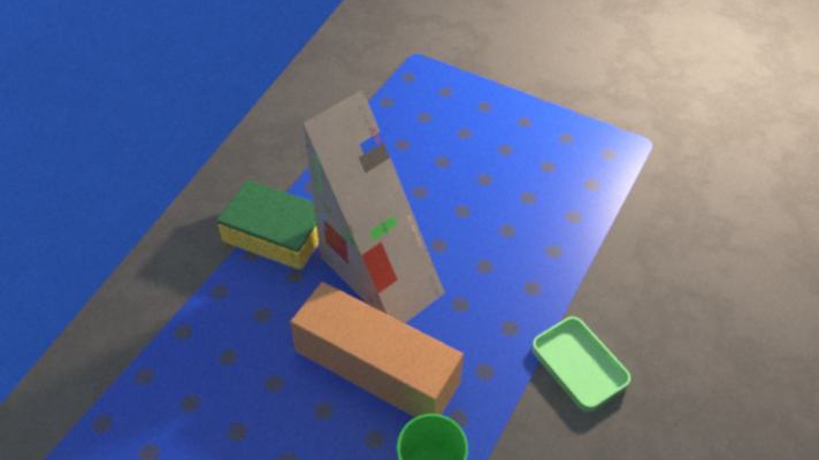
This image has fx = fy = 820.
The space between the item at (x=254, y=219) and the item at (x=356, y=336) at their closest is 2 in.
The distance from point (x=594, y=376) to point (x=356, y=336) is 8 in.
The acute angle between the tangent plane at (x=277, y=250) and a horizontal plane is 89°.
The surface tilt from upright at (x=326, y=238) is 0°.
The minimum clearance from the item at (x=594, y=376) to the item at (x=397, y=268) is 4 in.
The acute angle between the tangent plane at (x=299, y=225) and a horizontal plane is 0°.
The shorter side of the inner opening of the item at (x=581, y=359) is 2 in.
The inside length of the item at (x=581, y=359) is 3 in.
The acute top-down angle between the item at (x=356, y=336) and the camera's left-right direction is 31°.
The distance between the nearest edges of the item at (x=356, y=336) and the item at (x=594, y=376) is 3 in.
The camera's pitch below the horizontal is 52°.
